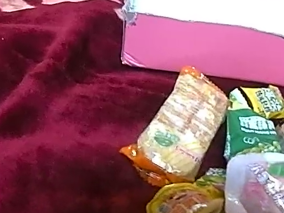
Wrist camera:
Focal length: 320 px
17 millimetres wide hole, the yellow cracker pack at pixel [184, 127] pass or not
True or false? false
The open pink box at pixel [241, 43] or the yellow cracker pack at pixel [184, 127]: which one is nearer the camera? the yellow cracker pack
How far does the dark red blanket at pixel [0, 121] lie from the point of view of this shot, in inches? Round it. ~8 inches
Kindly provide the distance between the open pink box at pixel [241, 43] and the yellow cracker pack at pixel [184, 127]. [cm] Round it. ~9 centimetres
